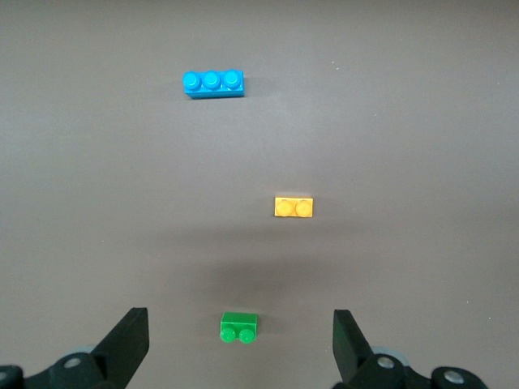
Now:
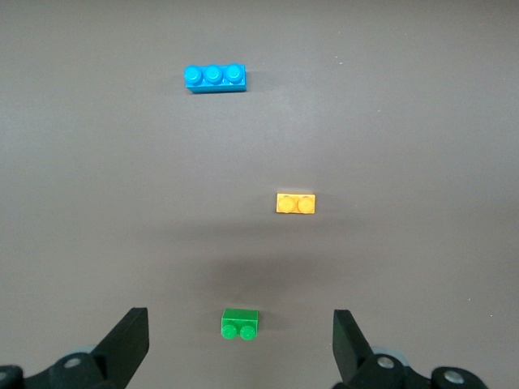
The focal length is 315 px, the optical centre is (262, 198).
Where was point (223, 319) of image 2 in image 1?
[222, 323]
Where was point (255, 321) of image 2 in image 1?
[254, 324]
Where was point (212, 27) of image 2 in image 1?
[210, 34]
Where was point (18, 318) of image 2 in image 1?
[18, 322]
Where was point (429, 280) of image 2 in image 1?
[427, 283]
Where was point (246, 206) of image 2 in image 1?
[245, 210]
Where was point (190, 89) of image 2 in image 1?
[188, 95]
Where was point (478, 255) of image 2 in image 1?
[475, 258]
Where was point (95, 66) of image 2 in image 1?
[95, 72]
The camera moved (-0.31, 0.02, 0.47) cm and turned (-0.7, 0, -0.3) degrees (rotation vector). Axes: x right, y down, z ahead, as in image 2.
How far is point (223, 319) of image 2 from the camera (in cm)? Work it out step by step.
In image 1: (222, 323)
Lens distortion: small
Without the rotation = (222, 323) rotated by (0.7, 0, 0.3) degrees = (222, 318)
Shift in x = 222 − 223 = -1 px, too small to triangulate
Depth ≈ 54.7 cm
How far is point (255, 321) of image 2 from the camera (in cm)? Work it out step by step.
In image 1: (254, 324)
Lens distortion: small
Without the rotation = (254, 324) rotated by (0.7, 0, 0.3) degrees = (253, 320)
Shift in x = 253 − 255 = -2 px, too small to triangulate
Depth ≈ 55.0 cm
